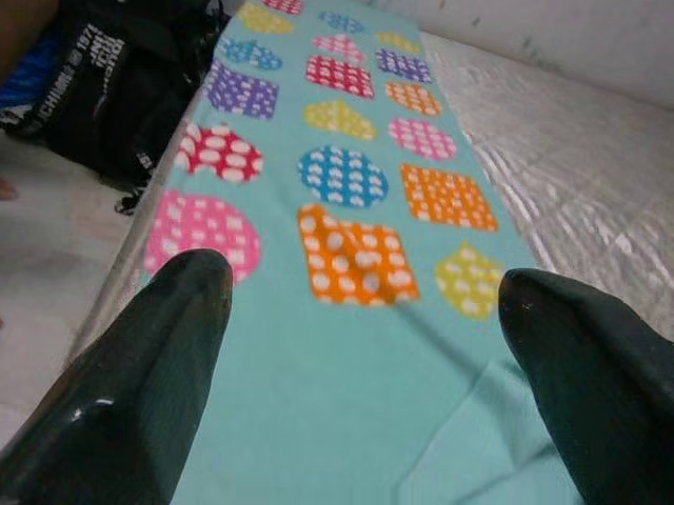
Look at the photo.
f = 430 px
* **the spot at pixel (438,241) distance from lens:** 54.3cm.
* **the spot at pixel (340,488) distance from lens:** 29.4cm.
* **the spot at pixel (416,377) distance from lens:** 37.8cm.
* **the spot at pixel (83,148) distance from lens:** 100.1cm.
